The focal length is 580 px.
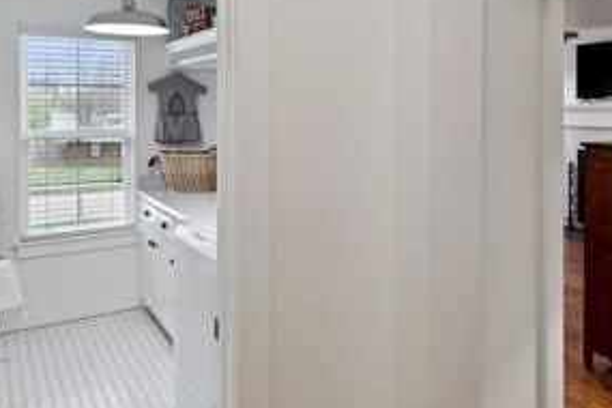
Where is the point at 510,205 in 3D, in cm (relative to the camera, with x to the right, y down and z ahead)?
(75, 0, 205)

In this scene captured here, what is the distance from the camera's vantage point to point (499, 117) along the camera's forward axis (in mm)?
1976

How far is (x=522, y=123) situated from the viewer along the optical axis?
6.66 ft

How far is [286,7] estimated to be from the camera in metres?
1.54

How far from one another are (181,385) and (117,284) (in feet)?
5.95

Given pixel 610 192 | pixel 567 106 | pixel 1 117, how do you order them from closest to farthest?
1. pixel 610 192
2. pixel 1 117
3. pixel 567 106

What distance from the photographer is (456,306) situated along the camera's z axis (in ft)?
5.75

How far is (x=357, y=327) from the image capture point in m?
1.80

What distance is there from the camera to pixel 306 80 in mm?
1599

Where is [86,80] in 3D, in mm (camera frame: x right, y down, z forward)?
(-1620, -965, 4477)

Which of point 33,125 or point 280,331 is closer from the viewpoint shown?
point 280,331

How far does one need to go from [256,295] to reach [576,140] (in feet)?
20.9

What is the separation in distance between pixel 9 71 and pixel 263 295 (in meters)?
3.41

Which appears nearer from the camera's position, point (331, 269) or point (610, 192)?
point (331, 269)

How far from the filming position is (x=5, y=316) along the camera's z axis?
434 cm

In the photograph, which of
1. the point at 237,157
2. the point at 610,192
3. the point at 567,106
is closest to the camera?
the point at 237,157

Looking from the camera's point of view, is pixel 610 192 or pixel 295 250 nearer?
pixel 295 250

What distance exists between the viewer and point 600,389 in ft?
10.4

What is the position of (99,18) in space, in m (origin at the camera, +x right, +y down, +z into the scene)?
(-1.11, -1.04, 3.21)

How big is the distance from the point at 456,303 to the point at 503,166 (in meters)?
0.57

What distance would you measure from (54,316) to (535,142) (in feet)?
12.0

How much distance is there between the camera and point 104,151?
15.1ft

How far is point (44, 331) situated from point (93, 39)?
2.09m
